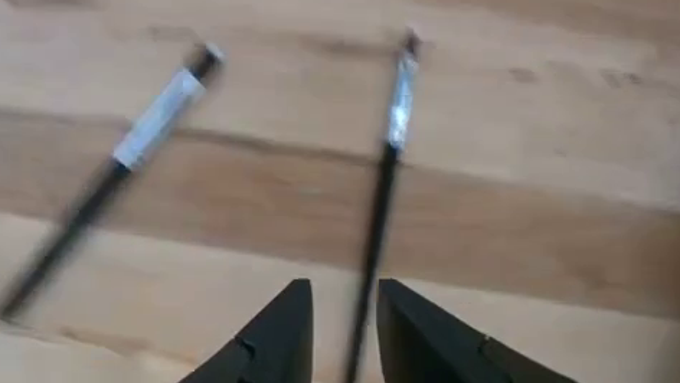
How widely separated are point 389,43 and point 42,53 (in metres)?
0.12

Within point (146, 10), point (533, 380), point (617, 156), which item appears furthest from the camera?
point (617, 156)

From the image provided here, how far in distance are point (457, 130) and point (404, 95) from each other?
0.91 inches

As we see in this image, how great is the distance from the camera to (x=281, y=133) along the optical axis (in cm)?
17.0

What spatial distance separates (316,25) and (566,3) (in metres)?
0.09

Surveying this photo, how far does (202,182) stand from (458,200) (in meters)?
0.10

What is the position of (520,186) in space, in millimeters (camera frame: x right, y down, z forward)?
(67, -2, 179)

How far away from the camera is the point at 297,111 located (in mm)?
168

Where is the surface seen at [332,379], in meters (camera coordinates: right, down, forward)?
(-0.003, 0.078, 0.190)

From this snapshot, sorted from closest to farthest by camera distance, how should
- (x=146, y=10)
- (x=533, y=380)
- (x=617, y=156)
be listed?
(x=533, y=380) < (x=146, y=10) < (x=617, y=156)

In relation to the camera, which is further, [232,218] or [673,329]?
[673,329]

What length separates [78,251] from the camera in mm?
173

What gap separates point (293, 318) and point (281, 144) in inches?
3.90

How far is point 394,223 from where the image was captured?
0.586ft

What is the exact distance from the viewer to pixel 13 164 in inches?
6.51

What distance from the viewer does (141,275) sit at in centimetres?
17.7

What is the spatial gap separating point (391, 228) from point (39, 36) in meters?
0.14

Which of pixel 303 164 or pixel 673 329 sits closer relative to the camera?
pixel 303 164

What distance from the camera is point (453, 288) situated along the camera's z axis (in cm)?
18.6

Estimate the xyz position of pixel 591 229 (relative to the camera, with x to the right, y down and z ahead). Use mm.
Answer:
(95, 15, 184)

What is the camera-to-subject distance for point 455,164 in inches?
6.92

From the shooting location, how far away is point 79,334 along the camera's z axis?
0.591 ft
